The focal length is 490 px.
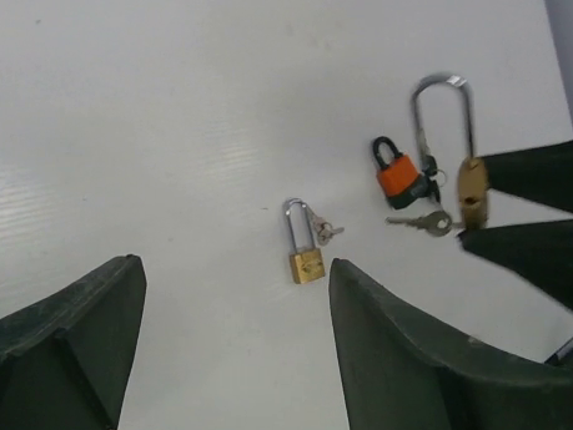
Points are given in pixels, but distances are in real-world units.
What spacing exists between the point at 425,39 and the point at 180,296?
1.367ft

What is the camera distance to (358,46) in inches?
20.05

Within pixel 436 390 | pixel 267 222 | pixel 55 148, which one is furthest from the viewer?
pixel 267 222

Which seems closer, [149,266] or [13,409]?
[13,409]

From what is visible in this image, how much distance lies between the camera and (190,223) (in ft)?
1.238

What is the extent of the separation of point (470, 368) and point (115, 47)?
1.154 feet

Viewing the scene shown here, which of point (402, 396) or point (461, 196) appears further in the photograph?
point (461, 196)

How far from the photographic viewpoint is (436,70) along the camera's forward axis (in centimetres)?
58.4

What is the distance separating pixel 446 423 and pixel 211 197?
0.343 m

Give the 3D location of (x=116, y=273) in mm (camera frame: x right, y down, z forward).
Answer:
(-42, 15, 119)

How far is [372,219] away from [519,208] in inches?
10.84

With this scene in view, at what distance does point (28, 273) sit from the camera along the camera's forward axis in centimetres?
30.4

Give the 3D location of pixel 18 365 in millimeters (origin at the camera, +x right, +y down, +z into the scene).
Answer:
(-39, 22, 68)

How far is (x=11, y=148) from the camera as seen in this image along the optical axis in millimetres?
304

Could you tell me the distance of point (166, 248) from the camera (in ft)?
1.191

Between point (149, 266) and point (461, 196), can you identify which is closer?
point (461, 196)

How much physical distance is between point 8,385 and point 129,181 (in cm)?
29.9

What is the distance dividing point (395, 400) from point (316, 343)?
37.2 centimetres

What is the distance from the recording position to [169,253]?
1.195 ft

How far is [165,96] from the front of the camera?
0.373 meters

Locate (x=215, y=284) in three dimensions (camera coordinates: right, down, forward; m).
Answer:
(-0.057, 0.055, 0.386)

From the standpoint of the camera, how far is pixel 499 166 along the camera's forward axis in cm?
23.2

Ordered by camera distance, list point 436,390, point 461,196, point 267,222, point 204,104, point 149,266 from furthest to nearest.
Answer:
point 267,222
point 204,104
point 149,266
point 461,196
point 436,390
